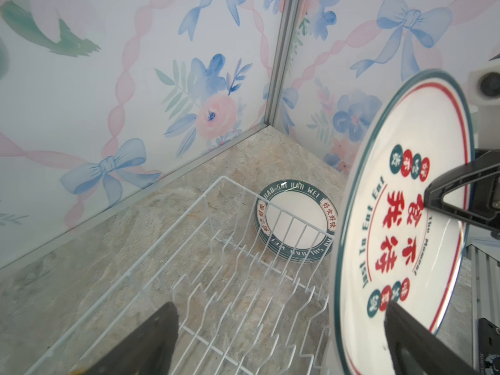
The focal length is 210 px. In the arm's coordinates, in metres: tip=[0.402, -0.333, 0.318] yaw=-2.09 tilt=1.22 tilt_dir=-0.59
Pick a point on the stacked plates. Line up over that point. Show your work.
Stacked plates: at (297, 195)
Spot straight below the gripper: below the image
Error right in the image ≈ 0.105 m
Error up in the image ≈ 0.334 m
Image right, in the arm's axes = (cos(yaw), sin(yaw)) = (cos(-2.09), sin(-2.09)) = (-0.496, -0.868)
Image up, in the arm's axes = (-sin(yaw), cos(yaw)) = (0.868, -0.496)
Move = error right * image right + error up * image up = 0.105 * (-0.496, -0.868) + 0.334 * (0.868, -0.496) = (0.238, -0.257) m
Target = tip + move = (0.402, -0.333) + (0.238, -0.257) = (0.640, -0.590) m
Distance to move = sqrt(0.238^2 + (-0.257)^2) = 0.350 m
Lined up before moving (within 0.02 m)? 0.350 >= 0.02, so no
